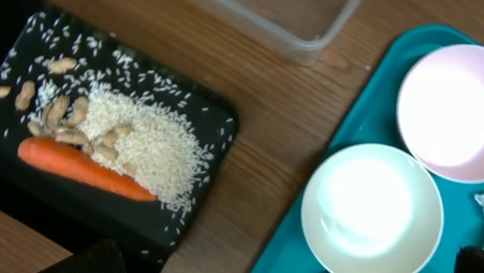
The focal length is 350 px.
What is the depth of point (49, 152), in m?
0.326
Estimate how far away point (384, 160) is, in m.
0.318
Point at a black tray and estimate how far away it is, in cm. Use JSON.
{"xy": [77, 214], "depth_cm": 34.6}
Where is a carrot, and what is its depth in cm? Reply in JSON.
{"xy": [50, 156], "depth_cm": 32.5}
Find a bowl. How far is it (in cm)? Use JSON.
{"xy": [370, 209], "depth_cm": 32.9}
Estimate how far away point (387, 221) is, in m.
0.329
